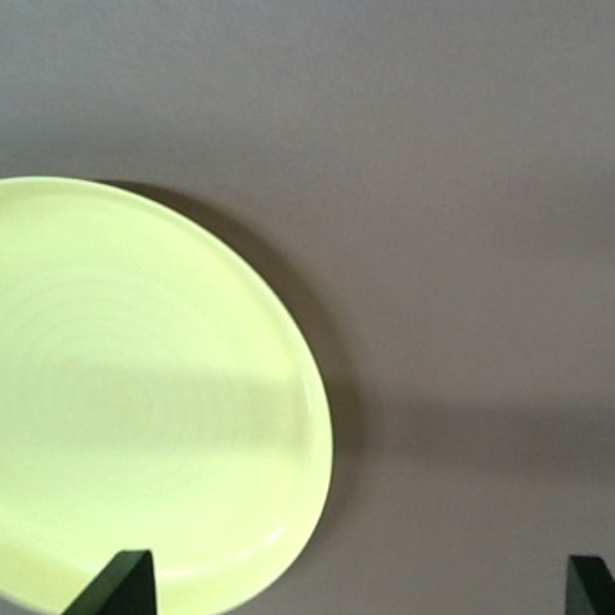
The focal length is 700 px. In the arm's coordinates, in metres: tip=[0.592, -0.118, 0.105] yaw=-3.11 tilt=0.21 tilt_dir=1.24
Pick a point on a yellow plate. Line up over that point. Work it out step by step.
Yellow plate: at (78, 386)
Where the gripper would land: (403, 391)
Error right in the picture: about -0.127 m
Error up in the picture: about 0.000 m
Picture right, in the arm's axes = (cos(yaw), sin(yaw)) = (cos(-3.11), sin(-3.11)) = (-1.000, -0.032)
Picture up, in the arm's axes = (-sin(yaw), cos(yaw)) = (0.032, -1.000)
Move = error right * picture right + error up * picture up = -0.127 * (-1.000, -0.032) + 0.000 * (0.032, -1.000) = (0.127, 0.004) m
Goal = tip + move = (0.592, -0.118) + (0.127, 0.004) = (0.719, -0.114) m
Distance to move = sqrt(0.127^2 + 0.004^2) = 0.127 m
Lined up already (within 0.02 m)? 0.127 >= 0.02, so no
